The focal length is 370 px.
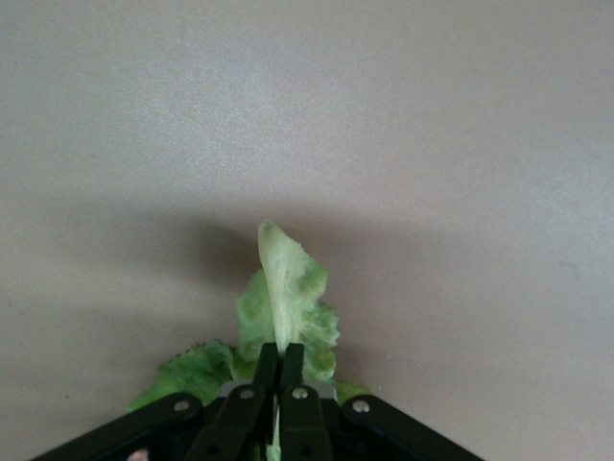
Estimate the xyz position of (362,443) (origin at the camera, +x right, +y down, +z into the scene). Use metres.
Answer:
(0.015, 0.059, 0.104)

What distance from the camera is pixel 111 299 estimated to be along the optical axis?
0.16 meters

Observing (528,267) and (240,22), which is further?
(528,267)

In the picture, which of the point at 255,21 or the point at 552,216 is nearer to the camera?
the point at 255,21

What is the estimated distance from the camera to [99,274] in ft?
0.53

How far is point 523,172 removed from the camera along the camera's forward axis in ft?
0.57

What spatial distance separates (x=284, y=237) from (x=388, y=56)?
91mm

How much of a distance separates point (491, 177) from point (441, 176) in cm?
2.5

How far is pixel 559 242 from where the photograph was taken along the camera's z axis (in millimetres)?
181

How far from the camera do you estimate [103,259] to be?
16.1 centimetres

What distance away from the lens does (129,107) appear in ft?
0.50

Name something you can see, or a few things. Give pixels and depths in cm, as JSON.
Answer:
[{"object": "lettuce", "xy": [283, 308], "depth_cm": 15.0}]

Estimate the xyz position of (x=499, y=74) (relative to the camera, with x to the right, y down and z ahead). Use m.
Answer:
(0.086, -0.072, 0.167)

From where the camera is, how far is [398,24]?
0.525 ft

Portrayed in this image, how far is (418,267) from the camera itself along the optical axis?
0.17 metres

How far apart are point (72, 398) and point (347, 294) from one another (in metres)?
0.13

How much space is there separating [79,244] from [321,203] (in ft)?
0.35
